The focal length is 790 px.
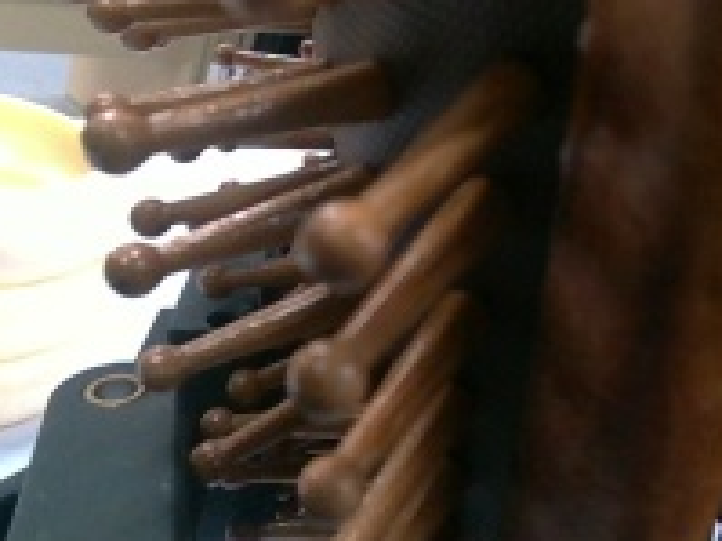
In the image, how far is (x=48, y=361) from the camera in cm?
28.9

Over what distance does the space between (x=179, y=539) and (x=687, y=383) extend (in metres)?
0.039

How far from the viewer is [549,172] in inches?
2.34

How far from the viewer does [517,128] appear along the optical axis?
0.195 ft

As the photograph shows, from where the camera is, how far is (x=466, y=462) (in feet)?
0.252

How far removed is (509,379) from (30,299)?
0.233 m

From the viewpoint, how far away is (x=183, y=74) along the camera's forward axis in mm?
1914

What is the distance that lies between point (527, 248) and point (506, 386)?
0.014 m

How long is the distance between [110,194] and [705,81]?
0.256 metres

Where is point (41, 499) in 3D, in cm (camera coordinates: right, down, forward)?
(-2.6, 1.9, 6.4)

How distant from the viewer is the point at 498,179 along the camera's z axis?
63 millimetres

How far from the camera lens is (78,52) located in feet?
5.582

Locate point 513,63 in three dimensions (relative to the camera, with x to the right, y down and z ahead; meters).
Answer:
(0.011, -0.016, 0.059)

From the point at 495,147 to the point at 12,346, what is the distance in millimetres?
250

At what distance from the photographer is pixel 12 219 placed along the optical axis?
0.806 ft

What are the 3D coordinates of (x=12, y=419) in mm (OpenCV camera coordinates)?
(-129, 55, 288)

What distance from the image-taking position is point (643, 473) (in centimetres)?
6.0
